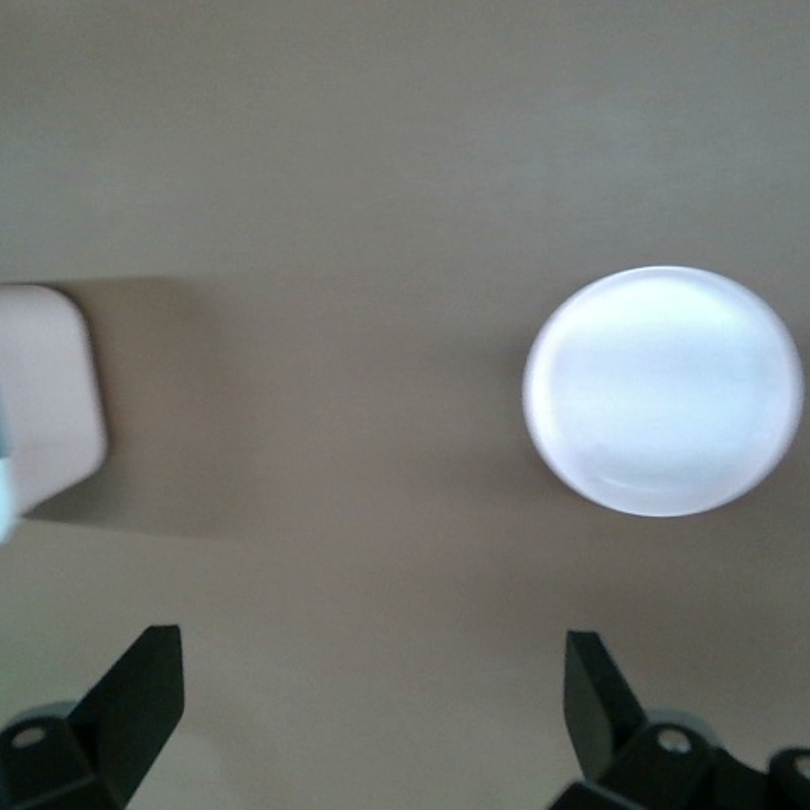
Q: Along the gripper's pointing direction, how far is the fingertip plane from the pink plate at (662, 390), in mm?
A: Roughly 316 mm ahead of the tips.
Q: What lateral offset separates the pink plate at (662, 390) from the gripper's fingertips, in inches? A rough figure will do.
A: Close to 7 in to the right.
